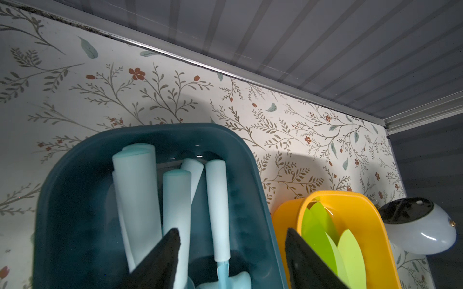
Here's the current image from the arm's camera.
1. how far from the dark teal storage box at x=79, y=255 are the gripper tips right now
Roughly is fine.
14 centimeters
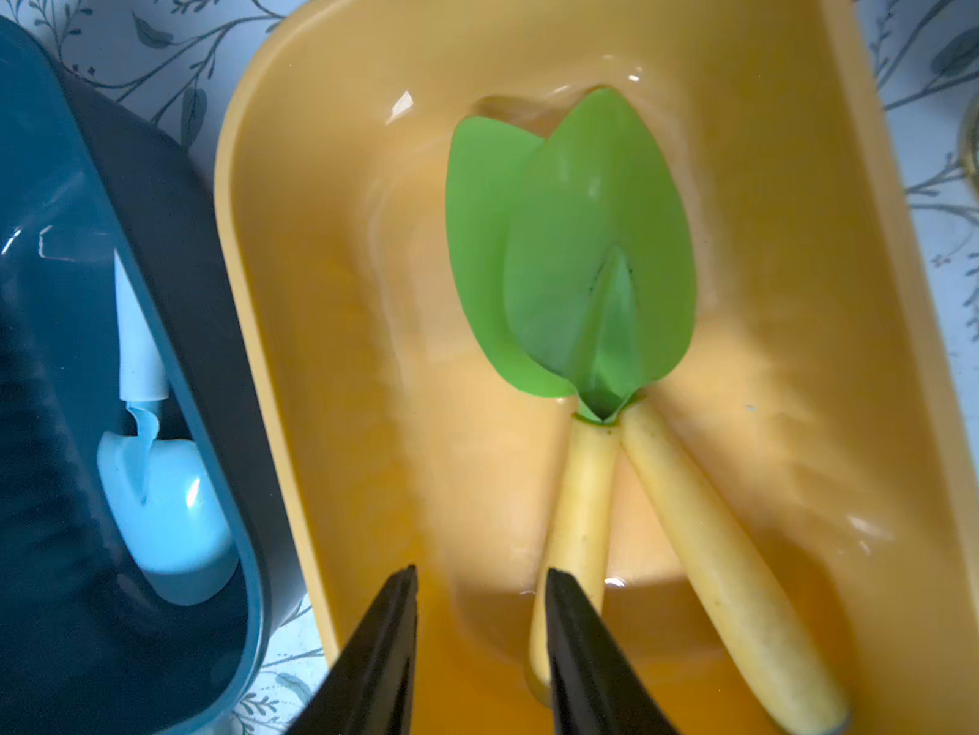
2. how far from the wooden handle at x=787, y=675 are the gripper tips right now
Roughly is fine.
10 centimeters
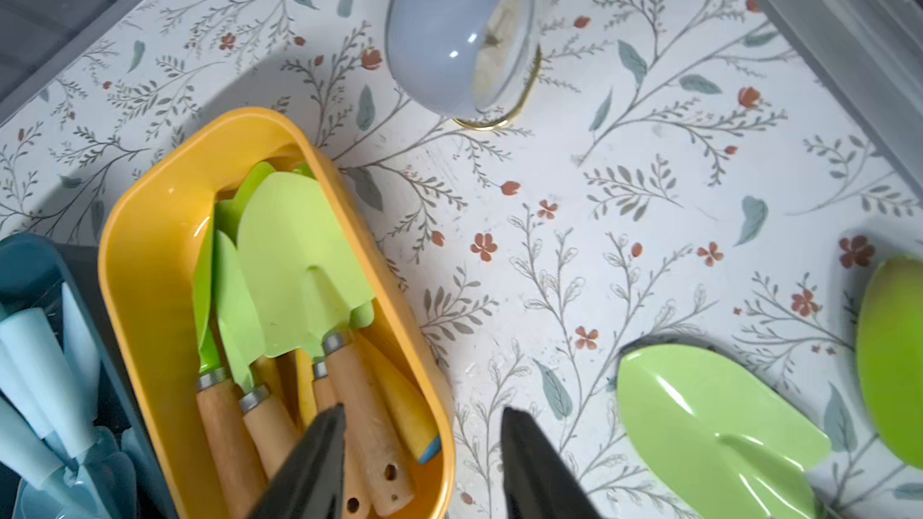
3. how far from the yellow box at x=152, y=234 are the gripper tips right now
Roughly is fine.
26 centimeters
